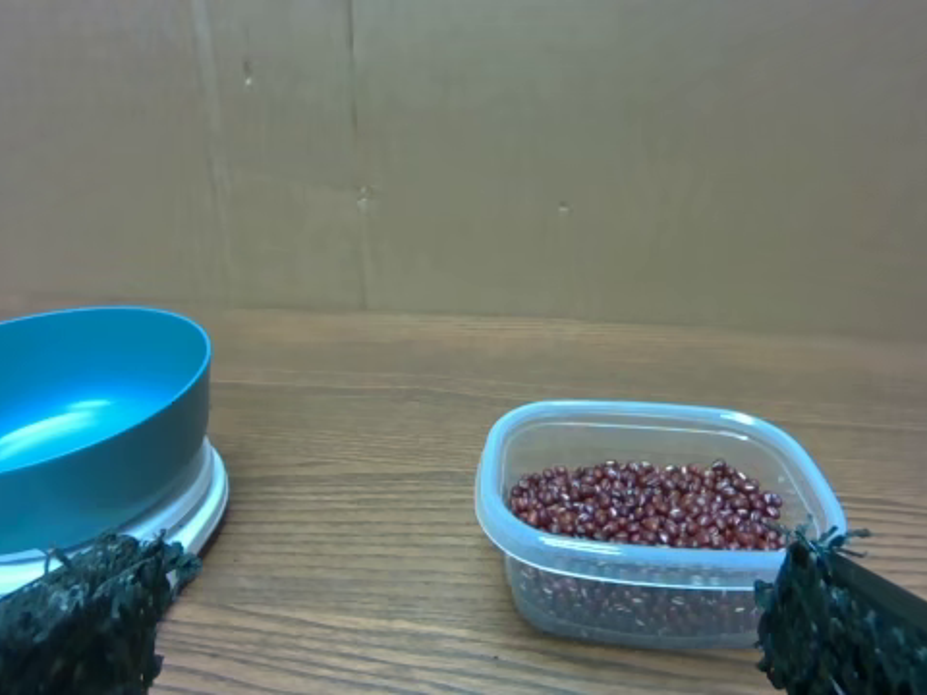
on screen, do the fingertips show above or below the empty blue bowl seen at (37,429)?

The fingertips appear below the empty blue bowl seen at (37,429) in the image.

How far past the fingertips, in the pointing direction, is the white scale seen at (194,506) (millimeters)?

196 mm forward.

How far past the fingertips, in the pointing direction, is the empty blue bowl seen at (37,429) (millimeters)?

240 mm forward.

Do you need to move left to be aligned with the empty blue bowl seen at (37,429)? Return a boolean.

true

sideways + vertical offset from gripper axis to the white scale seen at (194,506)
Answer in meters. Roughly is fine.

Go 0.15 m left and 0.15 m down.

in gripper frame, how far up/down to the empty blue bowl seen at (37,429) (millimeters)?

You'd move 128 mm down.

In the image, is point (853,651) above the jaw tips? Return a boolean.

False.

